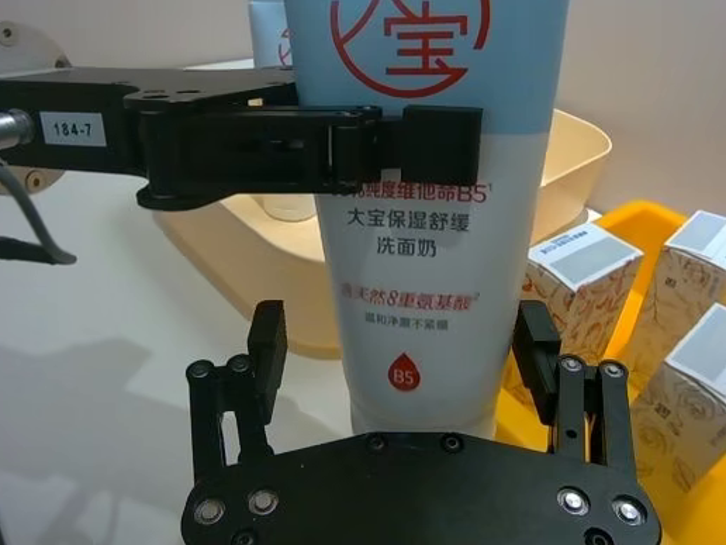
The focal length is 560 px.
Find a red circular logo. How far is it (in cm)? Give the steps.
Pixel: (448, 24)
Endpoints: (331, 15), (490, 15)
Span in the image = 490 − 331 = 159 px
Actual span ≈ 3.6 cm
Distance = focal length × actual span ÷ span in the image = 560 × 3.6 ÷ 159 = 12.7 cm
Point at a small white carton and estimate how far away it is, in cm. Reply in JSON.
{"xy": [705, 397], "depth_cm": 20.6}
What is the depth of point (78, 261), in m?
0.391
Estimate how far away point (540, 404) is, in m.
0.146
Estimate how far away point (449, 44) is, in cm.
12.4
